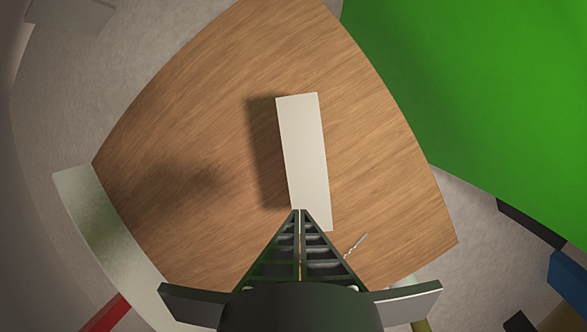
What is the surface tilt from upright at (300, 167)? 90 degrees
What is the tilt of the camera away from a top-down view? 14 degrees
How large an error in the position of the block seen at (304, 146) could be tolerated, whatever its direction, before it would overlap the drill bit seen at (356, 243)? 13 cm
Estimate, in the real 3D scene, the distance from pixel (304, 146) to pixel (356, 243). 31 cm
